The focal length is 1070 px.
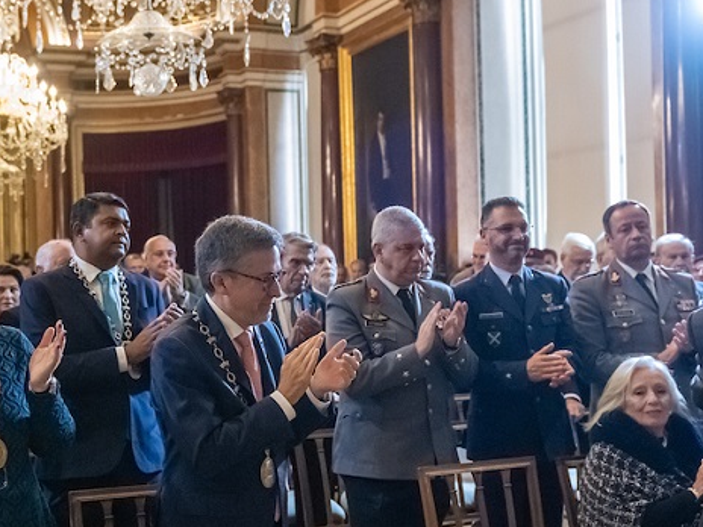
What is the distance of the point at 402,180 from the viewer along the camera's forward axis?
885 centimetres

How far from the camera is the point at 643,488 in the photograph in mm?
3036

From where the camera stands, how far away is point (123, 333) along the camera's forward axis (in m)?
3.72

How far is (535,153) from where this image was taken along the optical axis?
843 centimetres

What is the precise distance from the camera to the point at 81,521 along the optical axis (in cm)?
283

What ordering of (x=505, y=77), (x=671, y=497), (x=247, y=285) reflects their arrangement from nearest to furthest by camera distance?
1. (x=247, y=285)
2. (x=671, y=497)
3. (x=505, y=77)

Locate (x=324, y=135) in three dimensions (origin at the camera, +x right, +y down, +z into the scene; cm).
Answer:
(-25, -118, 996)

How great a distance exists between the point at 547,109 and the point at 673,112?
2026 millimetres

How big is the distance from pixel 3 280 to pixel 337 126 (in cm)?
500

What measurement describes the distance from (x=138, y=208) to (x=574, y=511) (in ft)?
35.9

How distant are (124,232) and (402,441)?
47.0 inches

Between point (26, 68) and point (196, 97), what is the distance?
3797 millimetres

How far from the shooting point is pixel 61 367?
344 centimetres

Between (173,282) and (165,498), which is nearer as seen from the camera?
(165,498)

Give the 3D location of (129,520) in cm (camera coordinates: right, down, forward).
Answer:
(-72, 83, 342)

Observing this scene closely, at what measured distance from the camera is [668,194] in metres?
6.33

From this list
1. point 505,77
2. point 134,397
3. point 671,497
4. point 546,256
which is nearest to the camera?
point 671,497

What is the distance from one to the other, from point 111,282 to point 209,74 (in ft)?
30.5

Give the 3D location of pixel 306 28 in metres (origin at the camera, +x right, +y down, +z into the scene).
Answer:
(-0.47, -2.43, 11.19)

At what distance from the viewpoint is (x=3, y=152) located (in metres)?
9.51

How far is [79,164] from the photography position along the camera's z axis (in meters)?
13.5

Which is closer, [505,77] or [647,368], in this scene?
[647,368]
